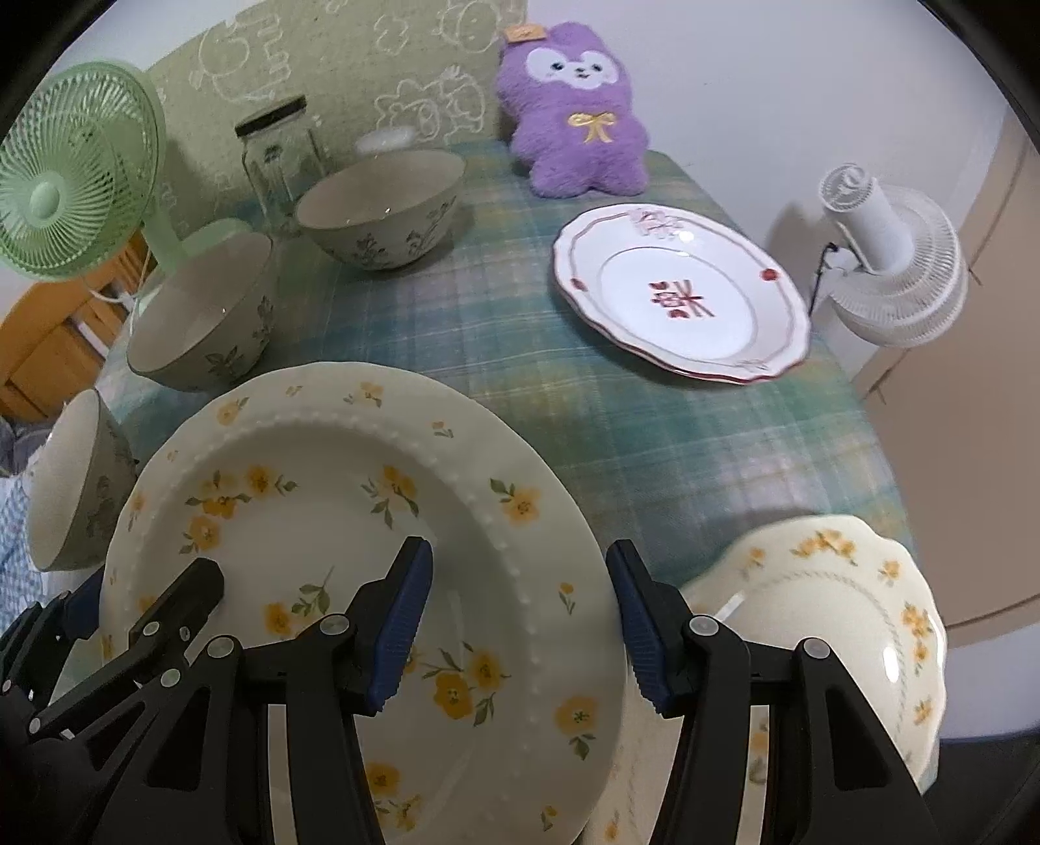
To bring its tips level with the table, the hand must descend 4.6 cm.
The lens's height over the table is 17.8 cm.
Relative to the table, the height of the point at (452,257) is 0.0 cm.
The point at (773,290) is 2.3 cm above the table.
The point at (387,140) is 7.1 cm above the table.
